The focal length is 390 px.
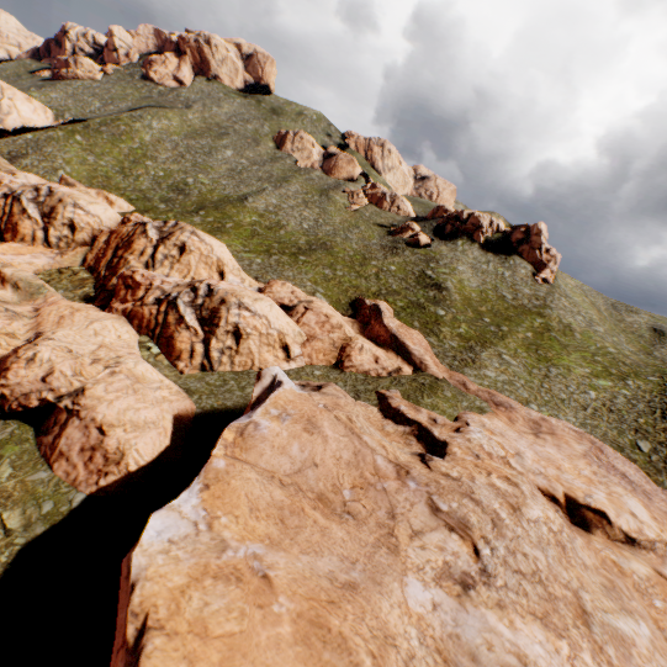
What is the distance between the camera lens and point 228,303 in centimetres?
3780

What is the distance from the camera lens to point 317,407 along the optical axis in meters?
24.3

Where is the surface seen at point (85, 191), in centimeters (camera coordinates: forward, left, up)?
(6422, 3764, 2150)

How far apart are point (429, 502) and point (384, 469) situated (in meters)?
3.15

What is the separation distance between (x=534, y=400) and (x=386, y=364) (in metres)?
15.7

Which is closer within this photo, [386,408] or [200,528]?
[200,528]

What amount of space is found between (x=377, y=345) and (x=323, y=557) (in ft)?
97.5

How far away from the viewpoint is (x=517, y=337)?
5019cm

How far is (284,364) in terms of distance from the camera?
1533 inches

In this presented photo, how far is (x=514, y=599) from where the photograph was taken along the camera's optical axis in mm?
15443

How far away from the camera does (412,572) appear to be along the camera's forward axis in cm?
1540

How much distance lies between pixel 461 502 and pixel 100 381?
25.1 m

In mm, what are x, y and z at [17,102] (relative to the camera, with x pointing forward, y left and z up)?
(76879, 56220, 41086)

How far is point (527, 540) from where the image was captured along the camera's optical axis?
59.6ft

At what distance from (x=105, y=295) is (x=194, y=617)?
39793mm

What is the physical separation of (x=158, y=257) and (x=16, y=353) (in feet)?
67.1

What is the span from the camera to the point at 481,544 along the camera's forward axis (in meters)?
17.4

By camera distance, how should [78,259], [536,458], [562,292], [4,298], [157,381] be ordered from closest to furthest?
[536,458] → [157,381] → [4,298] → [78,259] → [562,292]

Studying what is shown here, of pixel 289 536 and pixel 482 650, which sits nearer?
pixel 482 650

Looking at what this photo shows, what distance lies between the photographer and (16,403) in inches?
1076

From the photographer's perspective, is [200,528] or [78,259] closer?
[200,528]

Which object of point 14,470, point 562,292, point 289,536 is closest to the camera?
point 289,536

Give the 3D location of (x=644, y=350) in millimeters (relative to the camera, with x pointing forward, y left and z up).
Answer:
(59276, -49228, -2763)
